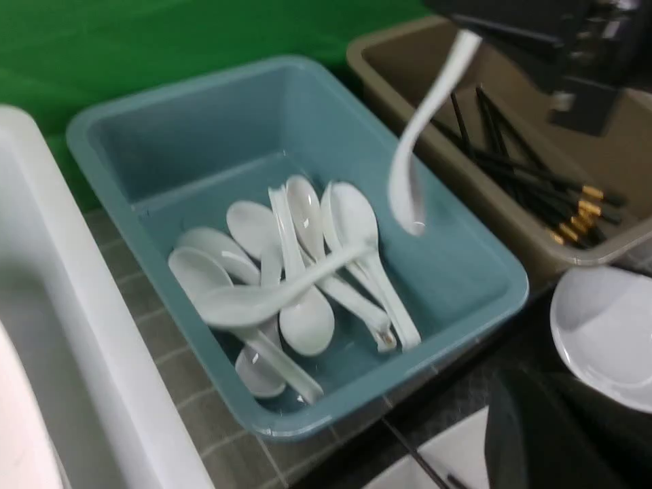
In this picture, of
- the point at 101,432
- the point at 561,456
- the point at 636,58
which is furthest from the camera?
the point at 101,432

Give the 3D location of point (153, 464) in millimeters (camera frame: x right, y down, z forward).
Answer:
(-75, 96, 264)

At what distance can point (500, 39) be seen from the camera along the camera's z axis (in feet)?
0.896

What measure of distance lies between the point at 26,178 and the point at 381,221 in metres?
0.279

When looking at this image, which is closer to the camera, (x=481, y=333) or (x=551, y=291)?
(x=481, y=333)

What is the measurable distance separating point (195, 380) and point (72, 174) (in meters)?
0.201

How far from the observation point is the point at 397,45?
1.964 ft

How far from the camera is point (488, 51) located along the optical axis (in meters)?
0.673

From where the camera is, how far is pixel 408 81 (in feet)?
2.091

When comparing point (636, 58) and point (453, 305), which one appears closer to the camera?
point (636, 58)

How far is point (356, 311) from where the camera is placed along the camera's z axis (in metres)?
0.469

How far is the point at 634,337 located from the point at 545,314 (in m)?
0.073

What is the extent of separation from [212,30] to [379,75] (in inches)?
7.33

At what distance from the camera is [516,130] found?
2.171 feet

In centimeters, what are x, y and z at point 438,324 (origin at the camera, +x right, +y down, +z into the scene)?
(8.9, 6.4, 49.1)

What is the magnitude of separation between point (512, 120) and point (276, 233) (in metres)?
0.327

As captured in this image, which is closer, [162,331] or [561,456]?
[561,456]

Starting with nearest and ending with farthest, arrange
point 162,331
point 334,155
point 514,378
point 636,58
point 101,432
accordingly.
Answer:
point 514,378 < point 636,58 < point 101,432 < point 162,331 < point 334,155

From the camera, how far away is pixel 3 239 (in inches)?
16.86

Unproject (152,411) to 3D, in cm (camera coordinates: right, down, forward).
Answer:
(-7.9, 7.6, 27.7)

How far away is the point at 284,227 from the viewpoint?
49.7cm

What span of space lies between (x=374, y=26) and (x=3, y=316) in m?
0.415

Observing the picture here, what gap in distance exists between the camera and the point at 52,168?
0.359 meters
